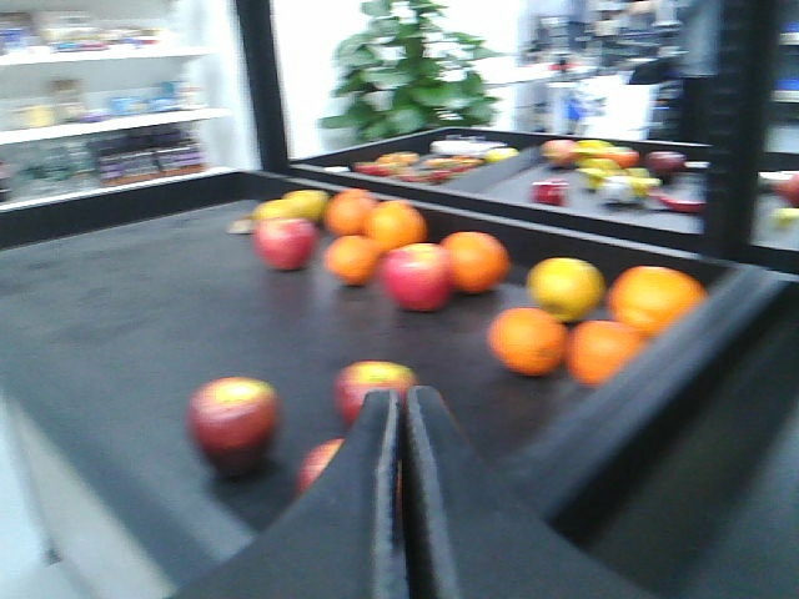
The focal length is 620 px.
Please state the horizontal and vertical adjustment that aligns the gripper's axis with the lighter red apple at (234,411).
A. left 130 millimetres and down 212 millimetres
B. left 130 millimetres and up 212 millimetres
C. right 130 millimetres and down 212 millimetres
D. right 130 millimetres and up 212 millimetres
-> A. left 130 millimetres and down 212 millimetres
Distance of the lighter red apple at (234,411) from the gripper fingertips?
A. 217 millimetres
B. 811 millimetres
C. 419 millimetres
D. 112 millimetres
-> C. 419 millimetres
